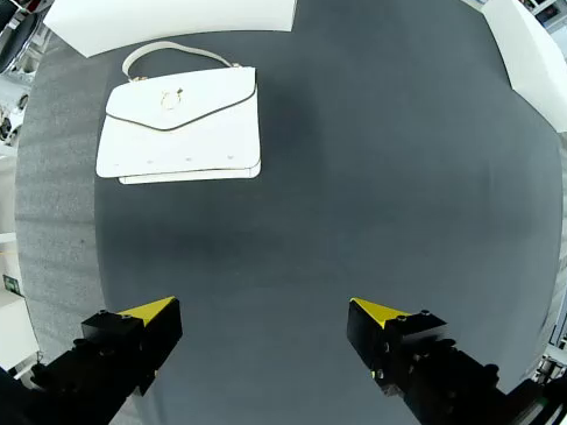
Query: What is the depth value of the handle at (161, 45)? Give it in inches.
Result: 11.4
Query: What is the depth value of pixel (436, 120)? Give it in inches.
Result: 13.1
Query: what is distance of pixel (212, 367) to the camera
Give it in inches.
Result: 12.3
